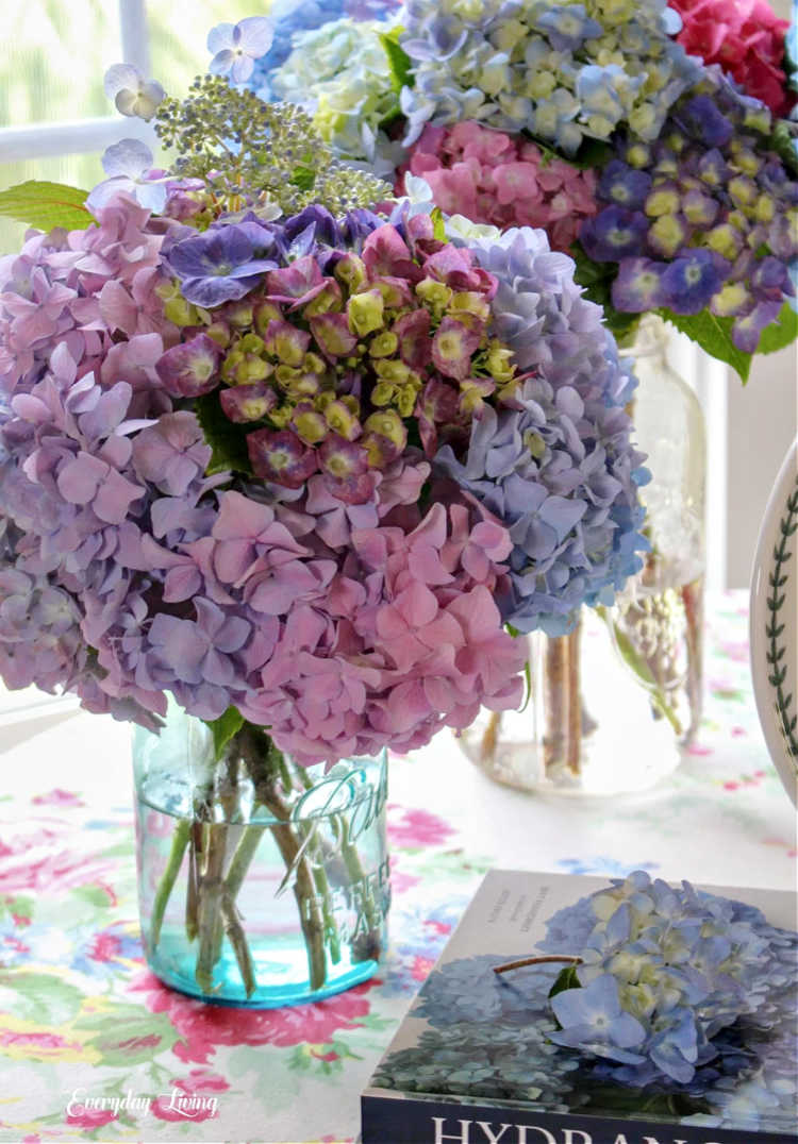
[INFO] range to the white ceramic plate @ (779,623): 0.904 m.
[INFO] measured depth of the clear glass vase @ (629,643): 1.097 m.
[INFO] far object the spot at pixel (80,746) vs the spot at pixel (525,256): The spot at pixel (80,746).
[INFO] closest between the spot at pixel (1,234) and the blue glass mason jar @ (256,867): The blue glass mason jar @ (256,867).
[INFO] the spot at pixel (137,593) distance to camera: 0.769 m.
